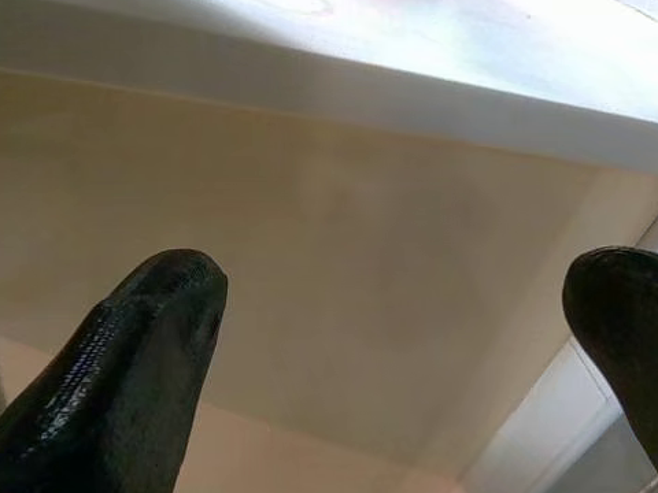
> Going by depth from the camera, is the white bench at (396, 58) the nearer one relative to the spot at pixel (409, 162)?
Yes
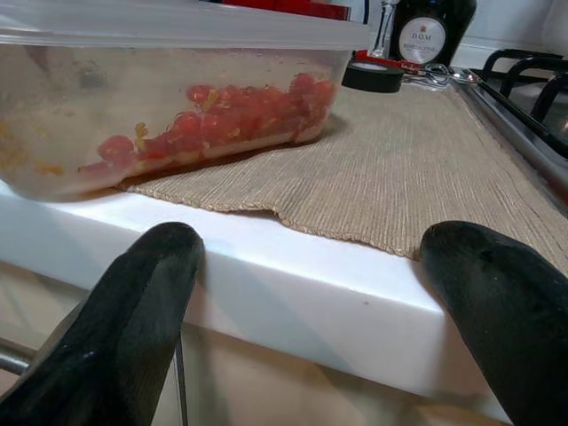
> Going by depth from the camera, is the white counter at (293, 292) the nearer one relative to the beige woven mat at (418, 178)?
Yes
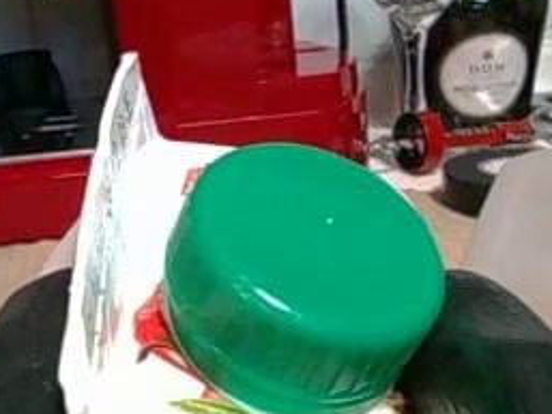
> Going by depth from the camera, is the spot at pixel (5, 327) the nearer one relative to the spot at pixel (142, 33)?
Yes
